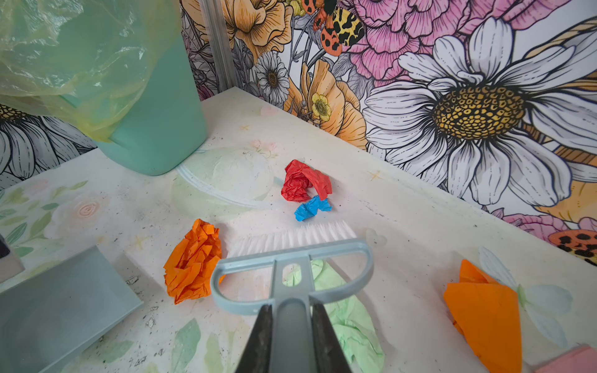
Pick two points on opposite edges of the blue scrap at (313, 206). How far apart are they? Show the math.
Real size ≈ 6.0 cm
Endpoints: (294, 213), (328, 201)
Apparent size = √((328 − 294)² + (213 − 201)²) = 36 px
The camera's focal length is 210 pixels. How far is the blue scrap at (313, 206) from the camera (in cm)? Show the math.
Distance = focal length × real size / apparent size = 210 × 6.0 / 36 = 35.0 cm
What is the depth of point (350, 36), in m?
0.370
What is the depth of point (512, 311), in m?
0.245
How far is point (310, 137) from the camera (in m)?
0.493
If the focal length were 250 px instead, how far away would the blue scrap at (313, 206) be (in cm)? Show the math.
Distance = focal length × real size / apparent size = 250 × 6.0 / 36 = 41.7 cm
